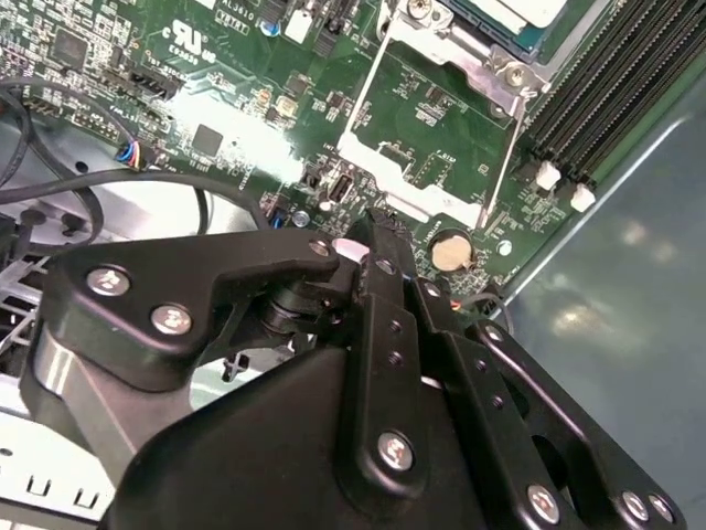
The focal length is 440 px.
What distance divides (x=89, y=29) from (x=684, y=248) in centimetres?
24.1

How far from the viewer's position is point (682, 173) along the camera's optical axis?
0.551ft

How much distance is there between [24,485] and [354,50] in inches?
8.75

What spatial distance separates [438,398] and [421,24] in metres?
0.14

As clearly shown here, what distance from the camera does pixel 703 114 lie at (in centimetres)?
17.0

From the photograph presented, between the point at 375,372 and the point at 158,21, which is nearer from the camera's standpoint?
the point at 375,372

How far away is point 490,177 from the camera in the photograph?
0.20m

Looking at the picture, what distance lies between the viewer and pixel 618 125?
18.3 centimetres

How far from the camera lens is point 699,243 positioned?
0.532ft

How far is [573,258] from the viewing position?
200 mm

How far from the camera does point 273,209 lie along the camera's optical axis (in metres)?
0.20

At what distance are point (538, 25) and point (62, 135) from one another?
0.672 feet

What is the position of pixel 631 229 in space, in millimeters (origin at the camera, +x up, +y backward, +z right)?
(14, -179, 116)

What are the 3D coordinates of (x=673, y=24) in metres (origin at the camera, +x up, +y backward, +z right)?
(0.091, -0.165, 0.123)

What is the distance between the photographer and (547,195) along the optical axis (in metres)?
0.20

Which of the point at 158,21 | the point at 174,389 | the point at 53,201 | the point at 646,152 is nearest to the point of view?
the point at 174,389

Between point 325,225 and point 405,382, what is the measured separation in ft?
0.46

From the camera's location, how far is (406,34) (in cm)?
16.1

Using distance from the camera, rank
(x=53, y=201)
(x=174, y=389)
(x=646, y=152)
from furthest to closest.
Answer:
1. (x=53, y=201)
2. (x=646, y=152)
3. (x=174, y=389)

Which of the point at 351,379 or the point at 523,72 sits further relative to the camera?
the point at 523,72

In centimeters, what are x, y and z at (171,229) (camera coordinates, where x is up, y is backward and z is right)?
(1.7, -22.3, -9.2)

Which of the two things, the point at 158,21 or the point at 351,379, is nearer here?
the point at 351,379

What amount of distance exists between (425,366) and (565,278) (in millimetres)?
125
